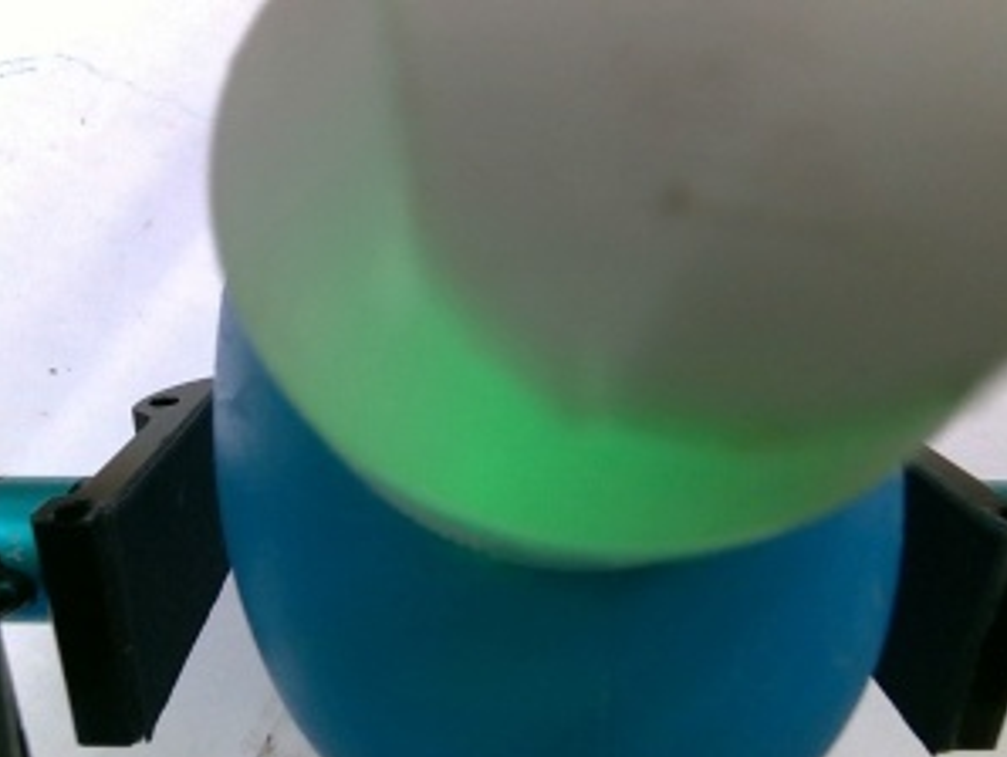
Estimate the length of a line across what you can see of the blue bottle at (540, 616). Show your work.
True size ~ 7.0 cm
Edges: (225, 532), (855, 701)
Size in the image = sqrt((855 - 225)**2 + (701 - 532)**2) = 652 px
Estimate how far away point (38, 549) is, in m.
0.072
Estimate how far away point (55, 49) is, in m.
0.270
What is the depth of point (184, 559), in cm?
8.8
